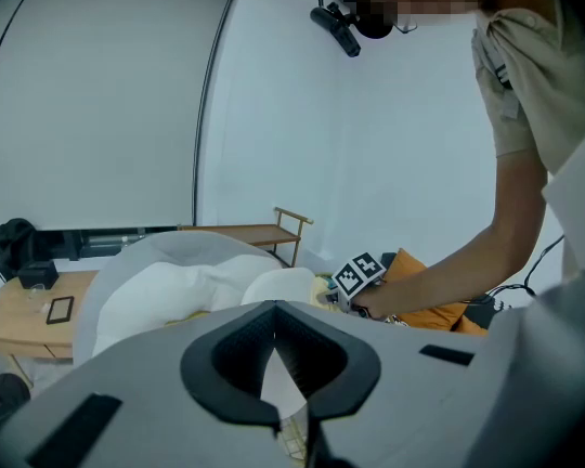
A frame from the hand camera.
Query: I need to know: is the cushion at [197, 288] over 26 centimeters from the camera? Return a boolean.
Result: true
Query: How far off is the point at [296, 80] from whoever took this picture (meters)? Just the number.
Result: 0.918
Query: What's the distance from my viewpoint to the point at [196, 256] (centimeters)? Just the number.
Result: 42.1
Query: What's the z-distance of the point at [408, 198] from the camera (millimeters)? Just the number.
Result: 1017
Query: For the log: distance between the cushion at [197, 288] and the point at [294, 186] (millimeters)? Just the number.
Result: 1054
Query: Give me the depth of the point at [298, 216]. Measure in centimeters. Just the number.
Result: 102.1
